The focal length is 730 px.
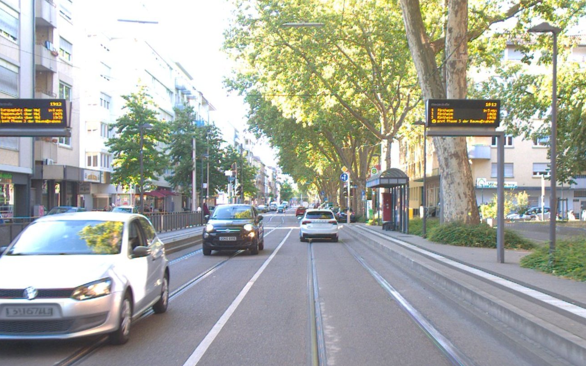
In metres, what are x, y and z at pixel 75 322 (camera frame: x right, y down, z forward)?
(-2.37, 1.45, 8.04)

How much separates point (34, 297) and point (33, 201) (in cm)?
3774

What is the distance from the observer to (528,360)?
7.12 m

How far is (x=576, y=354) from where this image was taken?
6.46 m

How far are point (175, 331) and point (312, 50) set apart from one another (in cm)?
3901

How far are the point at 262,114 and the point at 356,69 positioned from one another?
25.7m

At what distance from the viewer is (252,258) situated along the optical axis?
21.8 meters

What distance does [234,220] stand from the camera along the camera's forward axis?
2391cm

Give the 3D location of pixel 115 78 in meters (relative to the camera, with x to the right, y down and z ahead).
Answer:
(-17.22, -9.67, 72.14)

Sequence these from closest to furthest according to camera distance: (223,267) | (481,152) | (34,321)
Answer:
(34,321) → (223,267) → (481,152)

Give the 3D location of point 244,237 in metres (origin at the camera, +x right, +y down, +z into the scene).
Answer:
(-1.55, 1.69, 23.49)

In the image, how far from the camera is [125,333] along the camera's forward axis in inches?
339

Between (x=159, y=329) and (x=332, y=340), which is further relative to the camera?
(x=159, y=329)

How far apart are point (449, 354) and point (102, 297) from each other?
385 cm

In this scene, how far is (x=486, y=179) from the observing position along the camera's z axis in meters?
70.4

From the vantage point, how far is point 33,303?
26.5 feet

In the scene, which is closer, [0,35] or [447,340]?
[447,340]

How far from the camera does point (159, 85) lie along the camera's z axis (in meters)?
79.9

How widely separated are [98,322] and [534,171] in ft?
236

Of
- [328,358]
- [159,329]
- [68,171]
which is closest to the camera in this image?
[328,358]

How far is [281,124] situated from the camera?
6683cm

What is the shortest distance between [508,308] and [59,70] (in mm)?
43556

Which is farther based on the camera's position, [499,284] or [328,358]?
[499,284]
